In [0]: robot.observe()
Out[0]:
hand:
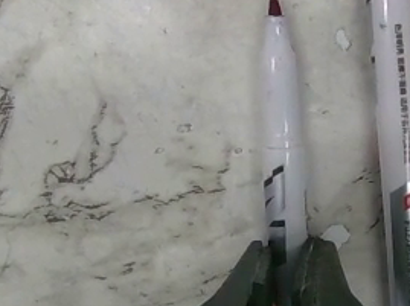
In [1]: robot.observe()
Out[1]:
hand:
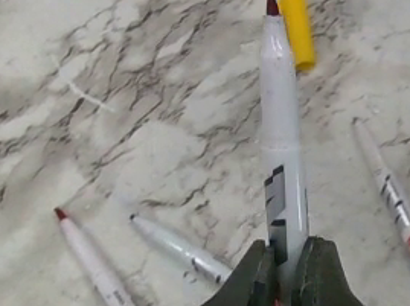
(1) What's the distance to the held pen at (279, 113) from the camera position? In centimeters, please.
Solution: 13.7 cm
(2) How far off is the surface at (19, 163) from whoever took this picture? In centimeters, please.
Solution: 27.9 cm
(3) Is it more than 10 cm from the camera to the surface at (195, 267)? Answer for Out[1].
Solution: Yes
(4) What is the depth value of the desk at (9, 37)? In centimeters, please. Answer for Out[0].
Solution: 15.3 cm
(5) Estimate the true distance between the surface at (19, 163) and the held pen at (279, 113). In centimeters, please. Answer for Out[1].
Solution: 17.3 cm
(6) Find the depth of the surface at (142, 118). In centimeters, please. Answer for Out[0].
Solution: 15.1 cm
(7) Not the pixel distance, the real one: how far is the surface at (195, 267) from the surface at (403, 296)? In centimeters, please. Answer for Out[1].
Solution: 9.2 cm
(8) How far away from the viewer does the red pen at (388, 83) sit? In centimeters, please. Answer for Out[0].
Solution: 12.6 cm
